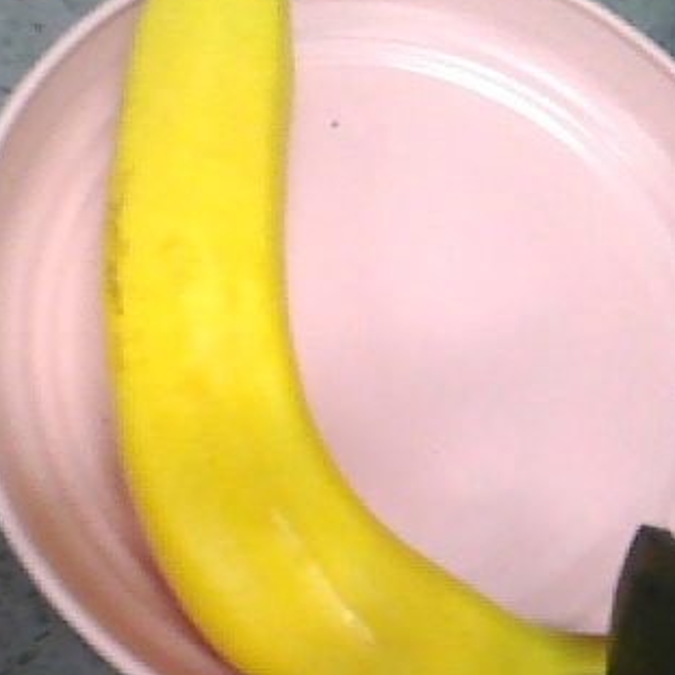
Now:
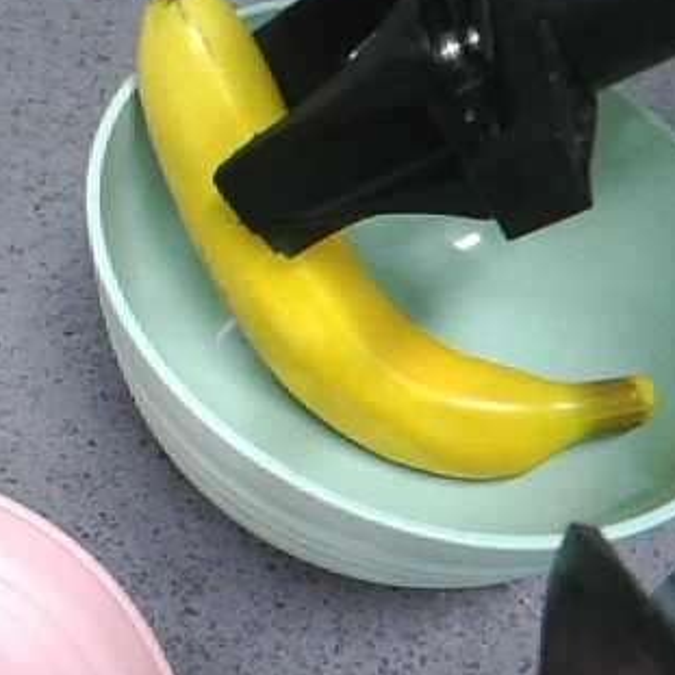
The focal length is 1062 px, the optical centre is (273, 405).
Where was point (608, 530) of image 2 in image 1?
out of view
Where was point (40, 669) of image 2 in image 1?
[639, 261]
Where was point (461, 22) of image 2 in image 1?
out of view
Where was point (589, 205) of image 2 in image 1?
out of view
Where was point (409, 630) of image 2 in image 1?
out of view
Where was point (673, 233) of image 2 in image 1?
out of view
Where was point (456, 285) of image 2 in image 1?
out of view
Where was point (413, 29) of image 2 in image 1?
out of view
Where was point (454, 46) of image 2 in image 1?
out of view
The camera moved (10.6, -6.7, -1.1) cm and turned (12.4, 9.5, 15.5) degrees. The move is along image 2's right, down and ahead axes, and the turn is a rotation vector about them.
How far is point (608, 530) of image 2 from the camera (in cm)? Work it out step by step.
Match in image 1: out of view, so can't triangulate
Depth by eye ≈ 25.3 cm
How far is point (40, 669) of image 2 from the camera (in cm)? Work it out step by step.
Match in image 1: (639, 261)
Lens distortion: small
With the camera's turn undone = (639, 261) rotated by (-12.4, -9.5, -15.5) degrees = (431, 426)
Parallax in x = 431 - 40 = 391 px
Pixels from centre = 431 - 273 = 158 px
Depth = (focal length * move right - pixels from centre * move ahead) / parallax = (1062 * 10.6 - 158 * (-1.1)) / 391 = (11257.2 - (-173.8)) / 391 = 11431 / 391 = 29.2 cm
